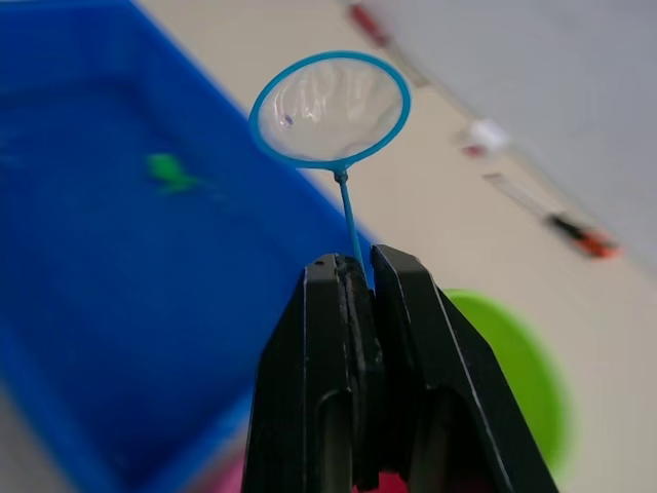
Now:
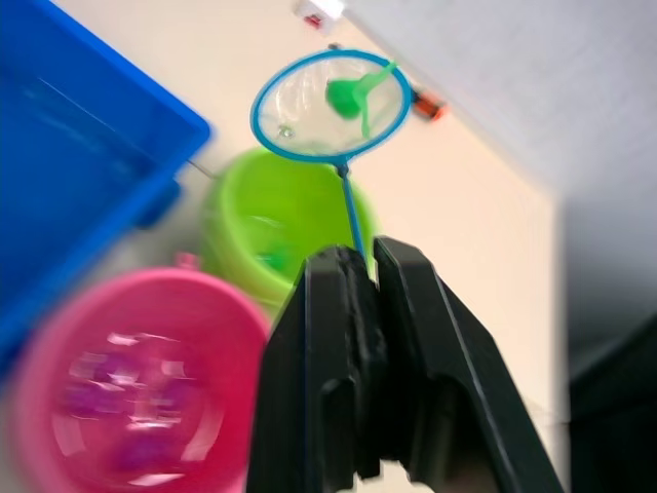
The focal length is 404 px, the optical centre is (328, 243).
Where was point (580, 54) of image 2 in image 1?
out of view
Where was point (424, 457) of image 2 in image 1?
on the gripper
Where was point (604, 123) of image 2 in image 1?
out of view
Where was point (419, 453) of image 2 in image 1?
on the gripper
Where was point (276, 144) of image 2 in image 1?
moved
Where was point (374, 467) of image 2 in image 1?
on the gripper
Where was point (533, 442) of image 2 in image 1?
on the gripper
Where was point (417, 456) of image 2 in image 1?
on the gripper
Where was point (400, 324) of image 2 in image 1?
on the gripper
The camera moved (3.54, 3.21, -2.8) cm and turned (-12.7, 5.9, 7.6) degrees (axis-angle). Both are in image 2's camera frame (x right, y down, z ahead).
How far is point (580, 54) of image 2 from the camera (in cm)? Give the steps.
Match in image 1: out of view, so can't triangulate
Depth by eye ≈ 51.1 cm
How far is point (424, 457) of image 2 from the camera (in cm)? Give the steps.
Match in image 1: it moves with the camera, so can't triangulate
Depth by eye ≈ 6.2 cm
